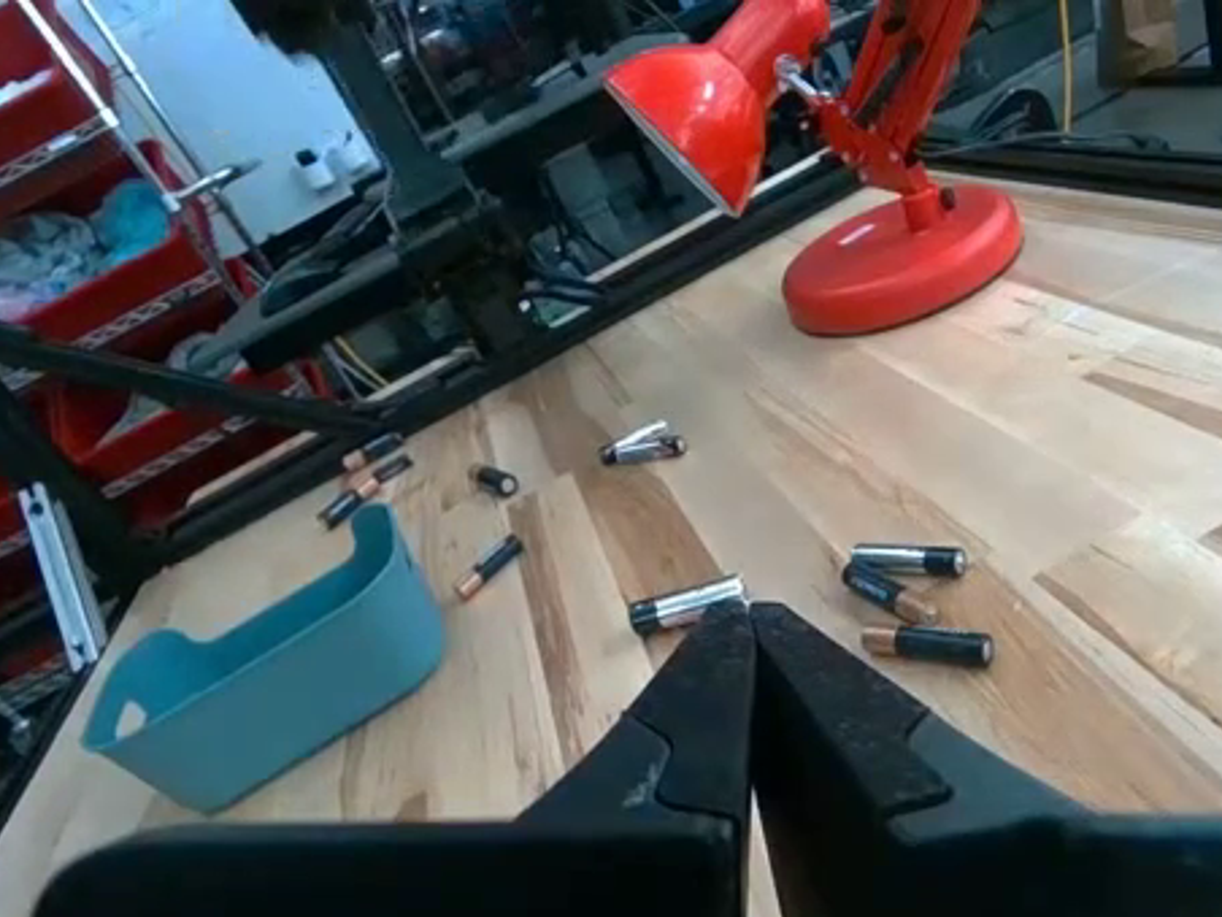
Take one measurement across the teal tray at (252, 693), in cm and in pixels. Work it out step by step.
Actual size ~ 14.2 cm
Edge pixels: (116, 762), (422, 582)
Size in pixels = sqrt((422 - 116)**2 + (762 - 582)**2) = 355 px
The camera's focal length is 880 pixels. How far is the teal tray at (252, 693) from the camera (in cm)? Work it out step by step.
Depth = focal length * actual size / size in pixels = 880 * 14.2 / 355 = 35.2 cm
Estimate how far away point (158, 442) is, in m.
2.33
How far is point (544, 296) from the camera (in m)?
0.77
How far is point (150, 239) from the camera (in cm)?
218.3
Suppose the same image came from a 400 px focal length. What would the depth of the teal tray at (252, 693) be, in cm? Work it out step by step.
Depth = focal length * actual size / size in pixels = 400 * 14.2 / 355 = 16.0 cm
